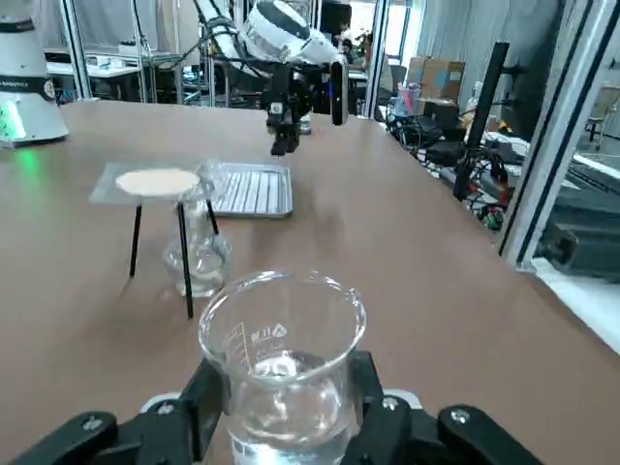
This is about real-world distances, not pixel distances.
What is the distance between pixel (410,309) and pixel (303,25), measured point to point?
around 51.1 cm
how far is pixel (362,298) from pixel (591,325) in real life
around 28.3 cm
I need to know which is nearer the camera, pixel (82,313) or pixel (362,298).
pixel (82,313)
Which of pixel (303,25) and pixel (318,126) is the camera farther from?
pixel (318,126)
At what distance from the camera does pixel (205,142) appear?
around 102.9 cm
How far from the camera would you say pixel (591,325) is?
around 45.6 cm
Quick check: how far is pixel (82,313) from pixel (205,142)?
around 72.2 cm
